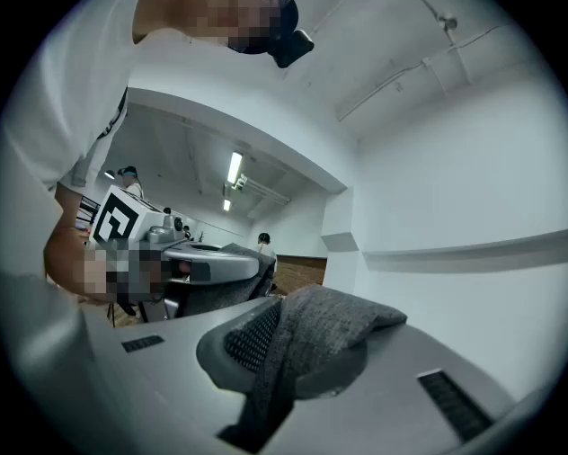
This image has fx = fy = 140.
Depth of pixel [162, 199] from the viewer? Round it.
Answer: around 466 centimeters
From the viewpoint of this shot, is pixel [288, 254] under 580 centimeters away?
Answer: yes
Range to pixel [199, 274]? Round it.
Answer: around 13 centimeters
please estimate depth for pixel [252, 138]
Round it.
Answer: around 118 centimeters
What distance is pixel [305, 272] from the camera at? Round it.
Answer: around 231 centimeters
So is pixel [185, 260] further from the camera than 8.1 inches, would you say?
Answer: no
